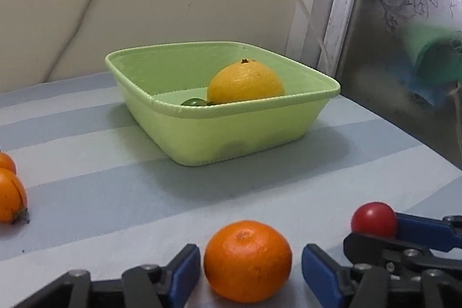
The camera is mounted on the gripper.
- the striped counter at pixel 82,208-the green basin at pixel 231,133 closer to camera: the striped counter
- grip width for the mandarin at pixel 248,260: 3.9 cm
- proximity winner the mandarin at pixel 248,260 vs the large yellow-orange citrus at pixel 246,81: the mandarin
